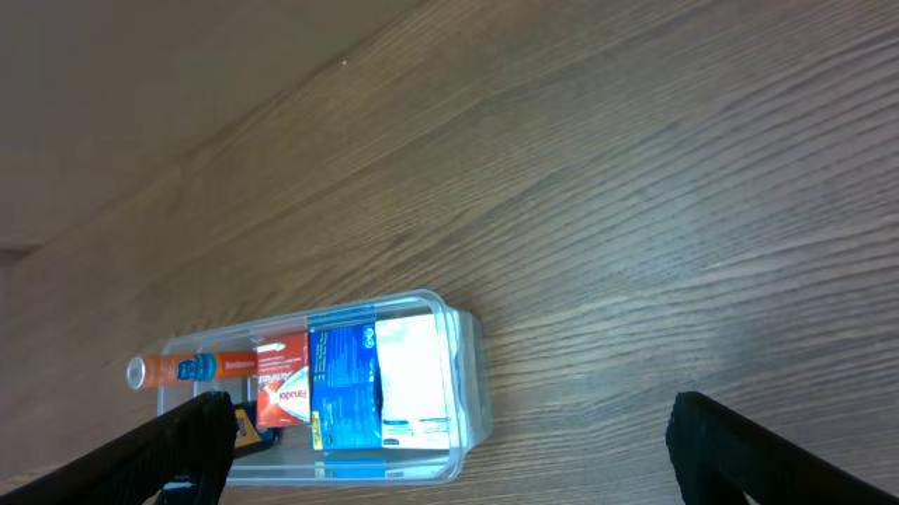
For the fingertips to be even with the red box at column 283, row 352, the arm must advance 30.6cm.
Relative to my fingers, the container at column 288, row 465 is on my left.
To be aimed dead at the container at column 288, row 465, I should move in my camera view down.
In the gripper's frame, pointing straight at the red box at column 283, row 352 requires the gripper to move down.
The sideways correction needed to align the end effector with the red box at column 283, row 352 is 16.8cm left.
